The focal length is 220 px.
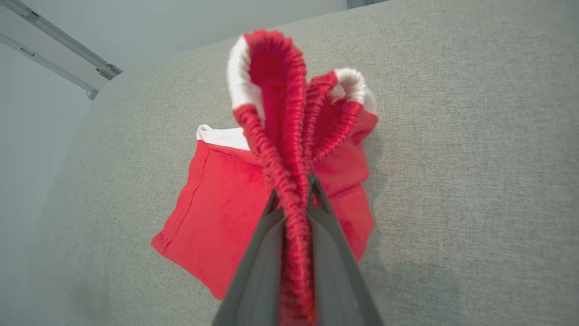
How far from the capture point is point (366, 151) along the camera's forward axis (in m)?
0.193

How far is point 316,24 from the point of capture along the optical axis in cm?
29.1

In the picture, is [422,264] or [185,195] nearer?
[422,264]

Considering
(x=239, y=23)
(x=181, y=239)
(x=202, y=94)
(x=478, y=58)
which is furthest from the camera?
(x=239, y=23)

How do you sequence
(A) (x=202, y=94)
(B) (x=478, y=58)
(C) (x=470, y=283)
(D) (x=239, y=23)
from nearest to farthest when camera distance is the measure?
(C) (x=470, y=283)
(B) (x=478, y=58)
(A) (x=202, y=94)
(D) (x=239, y=23)

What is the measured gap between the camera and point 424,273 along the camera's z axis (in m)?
0.153

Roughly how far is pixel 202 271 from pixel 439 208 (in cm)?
21.4

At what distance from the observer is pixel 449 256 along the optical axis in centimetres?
15.1

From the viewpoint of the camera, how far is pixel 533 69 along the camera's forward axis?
166 millimetres

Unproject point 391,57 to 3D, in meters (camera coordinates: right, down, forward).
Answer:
(0.102, -0.105, 0.221)

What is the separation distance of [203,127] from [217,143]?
3.8 cm

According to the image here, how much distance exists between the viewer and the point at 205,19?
0.621m

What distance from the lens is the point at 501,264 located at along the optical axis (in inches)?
5.48

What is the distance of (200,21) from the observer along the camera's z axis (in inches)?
24.72

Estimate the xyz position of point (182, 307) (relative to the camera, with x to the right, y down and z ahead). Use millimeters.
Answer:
(-106, 144, 218)

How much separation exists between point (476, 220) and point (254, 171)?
18.2cm

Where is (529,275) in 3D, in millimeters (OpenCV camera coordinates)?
(151, 72, 132)

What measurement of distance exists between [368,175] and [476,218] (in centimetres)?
7.7

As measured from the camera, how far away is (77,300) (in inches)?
11.27

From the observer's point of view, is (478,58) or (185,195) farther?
(185,195)

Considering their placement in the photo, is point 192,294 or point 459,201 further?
point 192,294

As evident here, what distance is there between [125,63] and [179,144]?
0.788 metres

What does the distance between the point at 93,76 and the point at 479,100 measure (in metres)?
1.119
